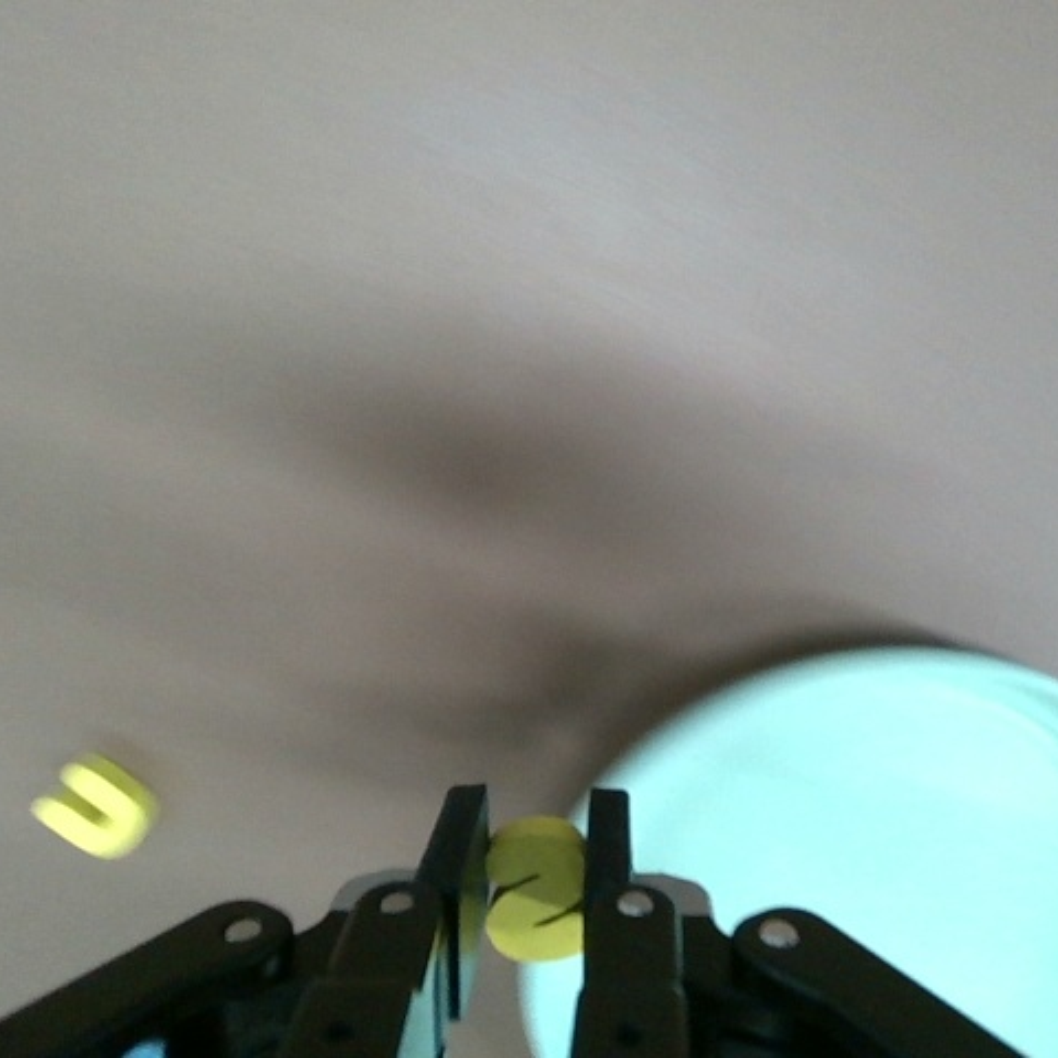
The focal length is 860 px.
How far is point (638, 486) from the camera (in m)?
0.23
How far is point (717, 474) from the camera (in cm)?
22.9
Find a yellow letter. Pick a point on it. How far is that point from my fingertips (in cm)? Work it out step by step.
Where the fingertips would meet: at (542, 843), depth ≈ 16.4 cm
Yellow letter: at (536, 920), depth ≈ 14.3 cm
Ahead = object depth - fingertip depth = 14.3 - 16.4 = -2.1 cm
Right of the fingertips ≈ 0.0 cm
Down from the fingertips ≈ 0.5 cm
Distance = sqrt(ahead^2 + right^2 + down^2) = sqrt((-2.1)^2 + 0.0^2 + 0.5^2) = 2.2 cm
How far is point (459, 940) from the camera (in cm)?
12.8
